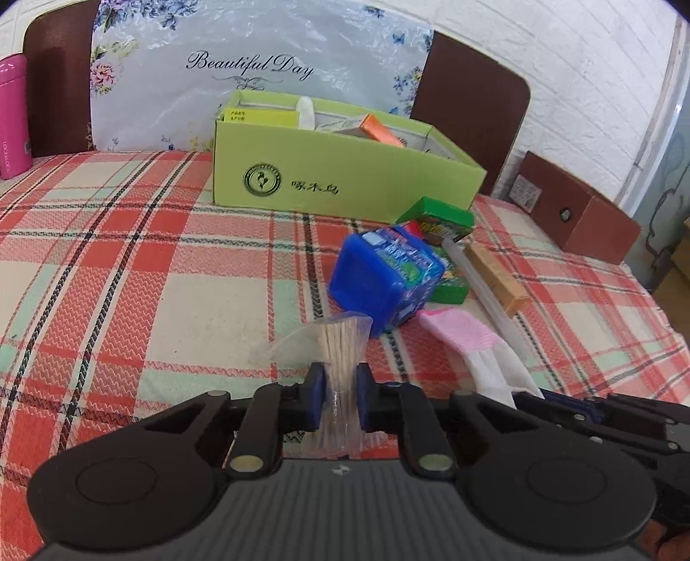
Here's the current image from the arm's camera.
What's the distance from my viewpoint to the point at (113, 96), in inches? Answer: Somewhere near 11.9 in.
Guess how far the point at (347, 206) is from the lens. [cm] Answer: I'd estimate 31.4 cm.
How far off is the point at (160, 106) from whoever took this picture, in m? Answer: About 0.340 m.
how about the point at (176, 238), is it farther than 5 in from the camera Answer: yes
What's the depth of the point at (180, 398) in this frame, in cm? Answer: 15.2 cm from the camera.
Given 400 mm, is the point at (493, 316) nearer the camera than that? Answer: yes
